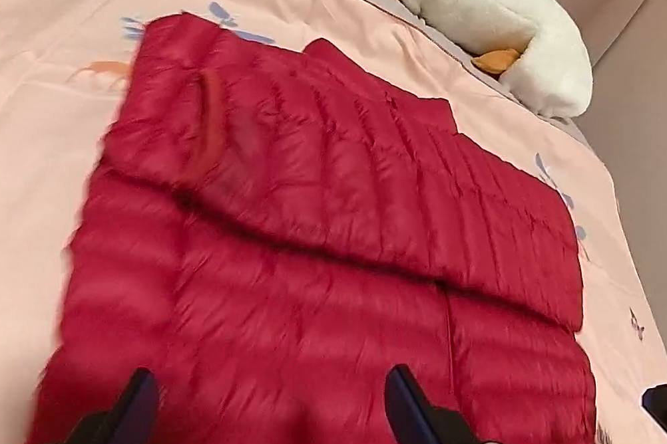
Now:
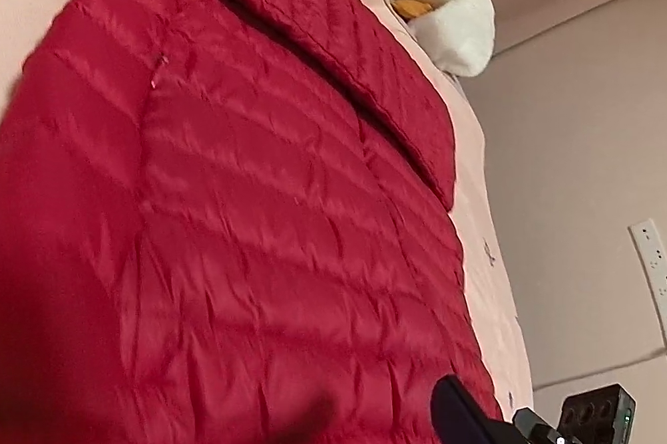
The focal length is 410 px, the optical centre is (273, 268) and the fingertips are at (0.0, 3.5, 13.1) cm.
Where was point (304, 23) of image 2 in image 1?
[343, 228]
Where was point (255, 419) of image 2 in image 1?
out of view
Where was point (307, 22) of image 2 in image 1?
[347, 224]
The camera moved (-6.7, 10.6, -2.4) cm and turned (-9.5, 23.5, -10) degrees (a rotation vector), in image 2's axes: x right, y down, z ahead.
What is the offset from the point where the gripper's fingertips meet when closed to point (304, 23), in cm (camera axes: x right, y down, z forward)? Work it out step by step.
Match in image 1: (343, 228)
Lens distortion: too large to triangulate
Depth ≈ 24.1 cm
Right of the camera ≈ 2.1 cm
Down from the camera ≈ -16.6 cm
Offset = (right, down, depth) - fingertips = (2.1, -16.6, 24.1) - (0.0, 3.5, 13.1) = (2.1, -20.1, 11.0) cm
Between the fingers? no
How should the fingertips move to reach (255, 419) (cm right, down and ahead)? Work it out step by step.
Match in image 1: out of view, so can't triangulate
Depth ≈ 11.9 cm
Right of the camera ≈ -0.6 cm
Down from the camera ≈ 4.6 cm
Offset = (right, down, depth) - fingertips = (-0.6, 4.6, 11.9) - (0.0, 3.5, 13.1) = (-0.6, 1.1, -1.2) cm
Between the fingers? yes
